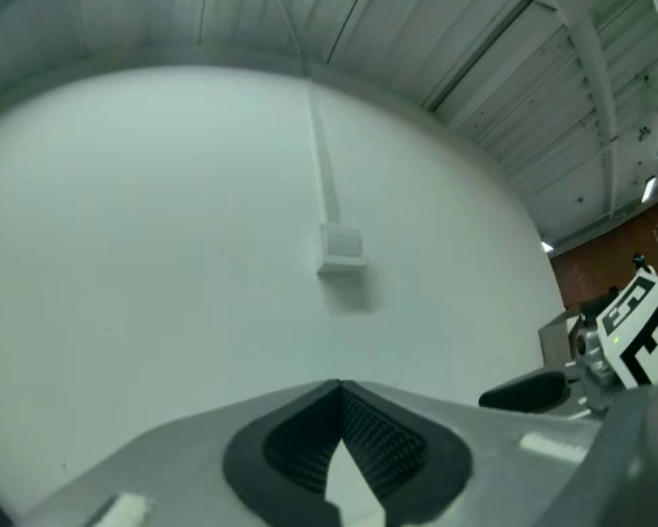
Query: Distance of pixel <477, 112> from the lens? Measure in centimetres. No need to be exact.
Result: 116 centimetres.
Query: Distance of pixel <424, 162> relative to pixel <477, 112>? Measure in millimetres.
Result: 1172 millimetres.
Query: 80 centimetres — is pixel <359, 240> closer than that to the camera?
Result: Yes.
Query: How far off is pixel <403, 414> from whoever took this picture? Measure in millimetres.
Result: 61 millimetres.
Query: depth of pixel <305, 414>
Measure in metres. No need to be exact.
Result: 0.07 metres.
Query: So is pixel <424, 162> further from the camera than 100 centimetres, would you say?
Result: No.
